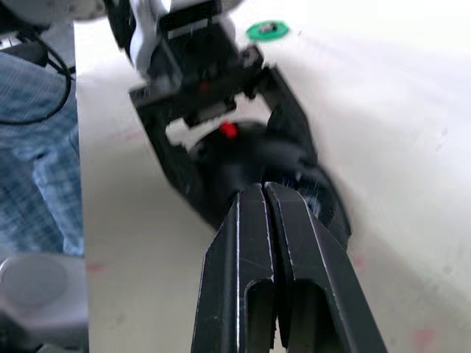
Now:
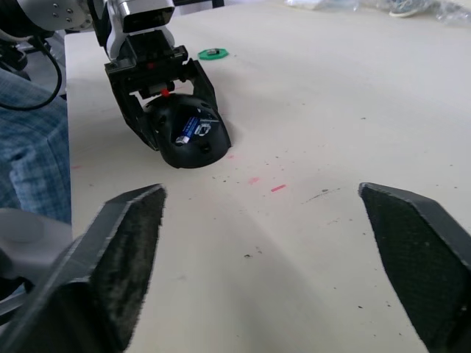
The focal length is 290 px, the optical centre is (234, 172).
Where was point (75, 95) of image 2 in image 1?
[89, 107]
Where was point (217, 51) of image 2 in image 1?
[273, 26]
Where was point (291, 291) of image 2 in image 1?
out of view
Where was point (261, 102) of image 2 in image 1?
[366, 126]
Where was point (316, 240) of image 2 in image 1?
out of view
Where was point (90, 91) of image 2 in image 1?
[109, 98]
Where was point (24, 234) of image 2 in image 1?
[45, 286]
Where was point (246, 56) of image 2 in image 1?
[317, 33]
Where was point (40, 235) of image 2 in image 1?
[64, 285]
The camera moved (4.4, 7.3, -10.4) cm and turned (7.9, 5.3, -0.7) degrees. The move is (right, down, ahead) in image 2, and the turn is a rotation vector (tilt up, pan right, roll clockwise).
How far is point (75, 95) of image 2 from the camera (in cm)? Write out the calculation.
Same point in image 1: (89, 107)
Lens distortion: small
Without the rotation = (89, 107) rotated by (-7.9, -5.3, 0.7) degrees = (58, 144)
Parallax in y = 144 − 95 = 49 px
Pixels from centre = 144 − 172 = -28 px
Depth = (focal length × move down − pixels from centre × move ahead) / parallax = (290 × 7.3 − (-28) × (-10.4)) / 49 = (2117 − 291.2) / 49 = 1825.8 / 49 = 37.3 cm
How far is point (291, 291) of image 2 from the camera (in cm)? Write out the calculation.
Same point in image 1: out of view, so can't triangulate
Depth by eye ≈ 14.1 cm
